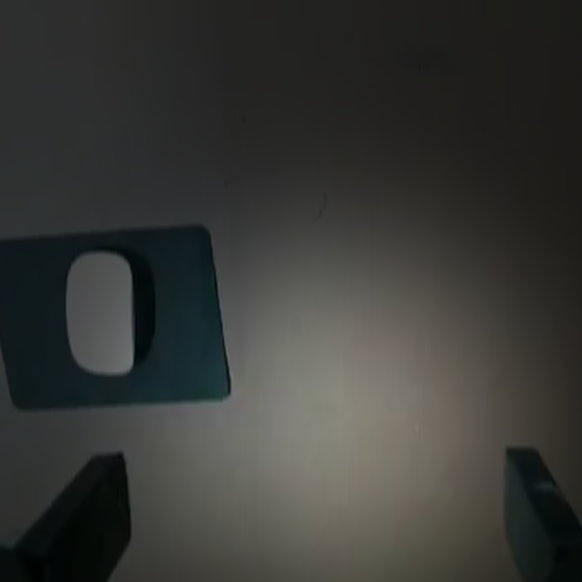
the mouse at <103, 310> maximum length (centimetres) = 11
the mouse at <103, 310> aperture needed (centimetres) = 6
